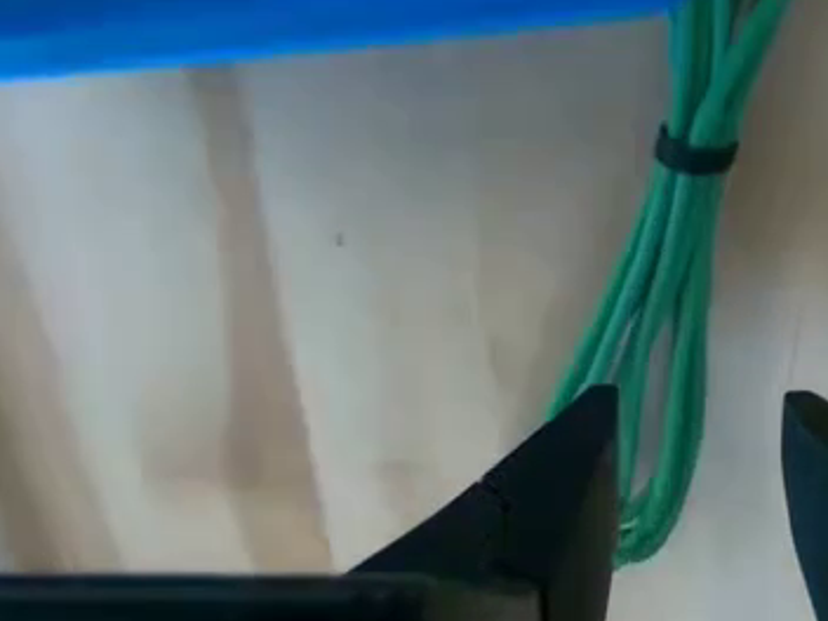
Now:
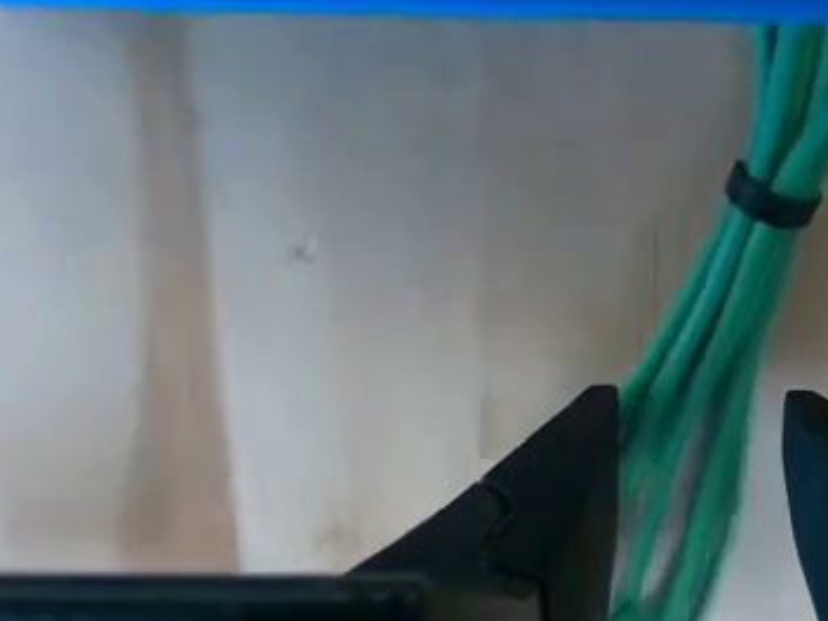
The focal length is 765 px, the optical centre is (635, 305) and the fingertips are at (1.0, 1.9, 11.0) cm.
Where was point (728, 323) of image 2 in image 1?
[669, 258]
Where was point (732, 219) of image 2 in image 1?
[660, 177]
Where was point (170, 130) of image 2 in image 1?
[234, 151]
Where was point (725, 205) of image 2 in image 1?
[654, 165]
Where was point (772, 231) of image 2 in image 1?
[695, 179]
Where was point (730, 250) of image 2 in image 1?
[660, 202]
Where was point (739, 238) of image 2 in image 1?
[667, 191]
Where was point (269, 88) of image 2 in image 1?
[302, 109]
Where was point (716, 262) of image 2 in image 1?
[650, 214]
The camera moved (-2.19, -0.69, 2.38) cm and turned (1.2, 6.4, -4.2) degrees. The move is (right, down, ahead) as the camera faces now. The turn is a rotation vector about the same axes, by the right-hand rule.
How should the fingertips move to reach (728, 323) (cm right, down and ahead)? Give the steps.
In image 1: (669, 258)
Lens distortion: small
With the camera's turn undone = (669, 258) rotated by (-1.2, -6.4, 4.2) degrees = (586, 274)
Parallax in x = 586 - 728 = -142 px
Pixels from centre = 586 - 635 = -49 px
Depth = (focal length * move right - pixels from centre * move ahead) / parallax = (765 * (-2.19) - (-49) * 2.38) / (-142) = (-1675.35 - (-116.62)) / (-142) = -1558.73 / (-142) = 11.0 cm
Right of the camera = (x - centre x) * depth / focal length = (728 - 635) * 11.0 / 765 = 1.3 cm
Down from the camera = (y - centre y) * depth / focal length = (323 - 305) * 11.0 / 765 = 0.3 cm
From the fingertips = (right, down, depth) - fingertips = (1.3, 0.3, 11.0) - (1.0, 1.9, 11.0) = (0.3, -1.6, 0.0) cm
Between the fingers? maybe
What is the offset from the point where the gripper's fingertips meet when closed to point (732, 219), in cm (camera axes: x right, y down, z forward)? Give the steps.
In image 1: (660, 177)
Lens distortion: small
With the camera's turn undone = (660, 177) rotated by (-1.2, -6.4, 4.2) degrees = (583, 192)
Parallax in x = 583 - 732 = -149 px
Pixels from centre = 583 - 635 = -52 px
Depth = (focal length * move right - pixels from centre * move ahead) / parallax = (765 * (-2.19) - (-52) * 2.38) / (-149) = (-1675.35 - (-123.76)) / (-149) = -1551.59 / (-149) = 10.4 cm
Right of the camera = (x - centre x) * depth / focal length = (732 - 635) * 10.4 / 765 = 1.3 cm
Down from the camera = (y - centre y) * depth / focal length = (219 - 305) * 10.4 / 765 = -1.2 cm
From the fingertips = (right, down, depth) - fingertips = (1.3, -1.2, 10.4) - (1.0, 1.9, 11.0) = (0.3, -3.1, -0.6) cm
Between the fingers? no
